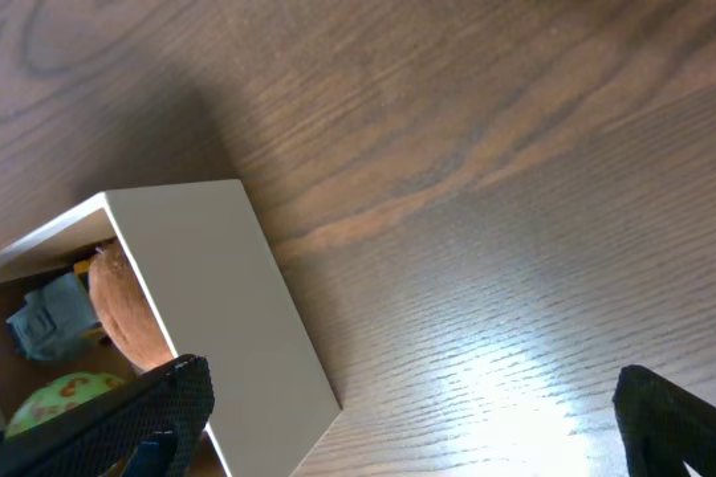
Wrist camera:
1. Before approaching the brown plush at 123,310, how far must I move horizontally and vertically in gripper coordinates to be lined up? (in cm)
15.9 left / 6.4 down
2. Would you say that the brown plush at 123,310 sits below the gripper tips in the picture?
No.
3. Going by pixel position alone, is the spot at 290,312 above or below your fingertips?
Above.
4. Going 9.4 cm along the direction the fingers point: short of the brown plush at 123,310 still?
Yes.
